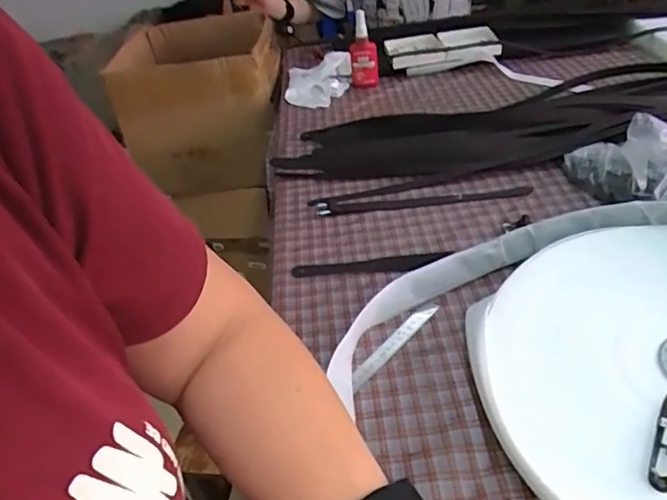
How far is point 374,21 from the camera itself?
1521 millimetres

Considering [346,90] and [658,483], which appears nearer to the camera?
[658,483]

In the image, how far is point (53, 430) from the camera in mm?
175

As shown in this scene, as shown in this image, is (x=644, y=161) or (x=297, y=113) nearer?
(x=644, y=161)

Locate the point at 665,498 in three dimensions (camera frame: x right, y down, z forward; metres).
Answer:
(0.256, 0.192, 0.419)

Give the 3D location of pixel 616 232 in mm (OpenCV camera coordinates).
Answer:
(341, -22, 657)

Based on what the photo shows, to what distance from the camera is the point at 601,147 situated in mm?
826

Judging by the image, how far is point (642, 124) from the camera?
74.9 centimetres

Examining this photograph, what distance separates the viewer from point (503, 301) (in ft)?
1.962

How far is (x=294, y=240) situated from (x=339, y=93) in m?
0.539

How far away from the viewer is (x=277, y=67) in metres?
1.410

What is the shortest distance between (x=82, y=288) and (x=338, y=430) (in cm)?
14.7

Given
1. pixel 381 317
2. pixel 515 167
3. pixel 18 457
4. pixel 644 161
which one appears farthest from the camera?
pixel 515 167

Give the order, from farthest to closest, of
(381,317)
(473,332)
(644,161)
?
(644,161) > (381,317) > (473,332)

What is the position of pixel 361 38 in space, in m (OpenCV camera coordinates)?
(0.059, -0.446, 1.147)

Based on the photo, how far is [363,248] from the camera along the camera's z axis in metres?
0.771

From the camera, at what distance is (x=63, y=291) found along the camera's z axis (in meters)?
0.208

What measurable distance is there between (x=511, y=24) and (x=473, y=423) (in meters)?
1.135

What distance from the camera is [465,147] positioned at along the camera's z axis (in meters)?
0.898

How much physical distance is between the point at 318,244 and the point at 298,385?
0.507m

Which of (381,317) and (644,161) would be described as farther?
(644,161)

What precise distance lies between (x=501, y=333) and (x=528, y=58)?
35.47 inches

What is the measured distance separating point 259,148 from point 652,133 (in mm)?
846
